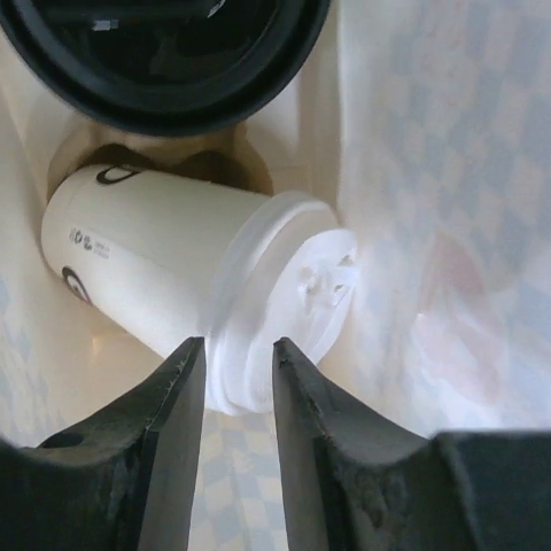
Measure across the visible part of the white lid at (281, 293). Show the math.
Real size: about 8.1 cm
Opposite edges: (241, 413), (313, 199)
Size in pixels = sqrt((313 - 241)^2 + (413 - 199)^2) = 226 px
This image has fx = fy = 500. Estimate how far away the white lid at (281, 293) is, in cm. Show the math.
Depth = focal length * real size / size in pixels = 500 * 8.1 / 226 = 17.9 cm
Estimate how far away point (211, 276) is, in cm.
17.0
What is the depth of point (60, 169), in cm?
26.6
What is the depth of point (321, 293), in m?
0.193
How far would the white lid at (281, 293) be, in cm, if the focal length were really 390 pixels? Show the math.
Depth = focal length * real size / size in pixels = 390 * 8.1 / 226 = 14.0 cm
